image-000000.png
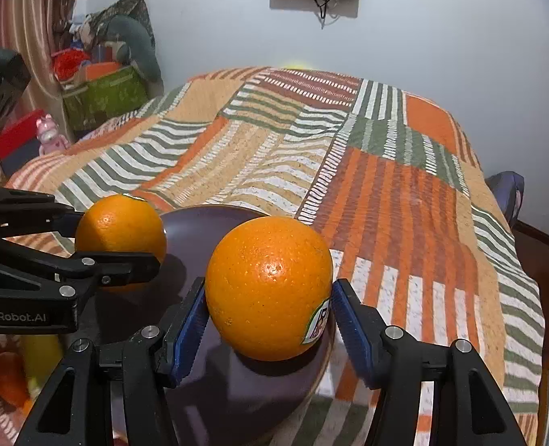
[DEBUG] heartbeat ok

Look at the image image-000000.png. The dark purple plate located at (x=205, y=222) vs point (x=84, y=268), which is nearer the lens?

Point (x=84, y=268).

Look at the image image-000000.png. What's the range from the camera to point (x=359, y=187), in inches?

Approximately 10.7 in.

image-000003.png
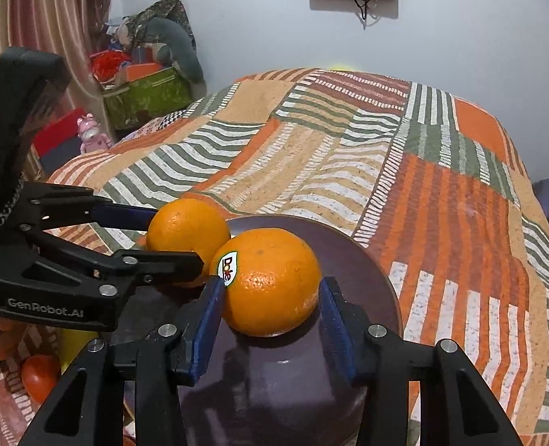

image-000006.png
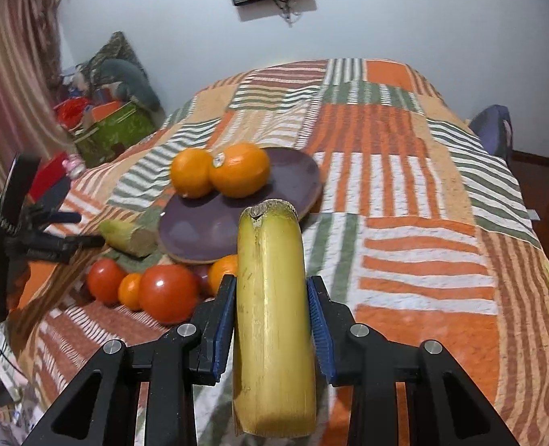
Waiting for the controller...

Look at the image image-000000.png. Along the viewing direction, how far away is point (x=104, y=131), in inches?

Approximately 30.8 in.

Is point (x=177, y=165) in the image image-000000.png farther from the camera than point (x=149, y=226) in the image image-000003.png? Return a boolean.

True

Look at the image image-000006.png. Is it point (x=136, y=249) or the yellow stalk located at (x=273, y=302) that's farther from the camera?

Point (x=136, y=249).

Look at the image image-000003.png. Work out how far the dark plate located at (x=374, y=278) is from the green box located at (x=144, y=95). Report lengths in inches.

Approximately 58.0 in.

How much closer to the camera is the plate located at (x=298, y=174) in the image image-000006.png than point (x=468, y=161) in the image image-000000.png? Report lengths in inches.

3.1 in.

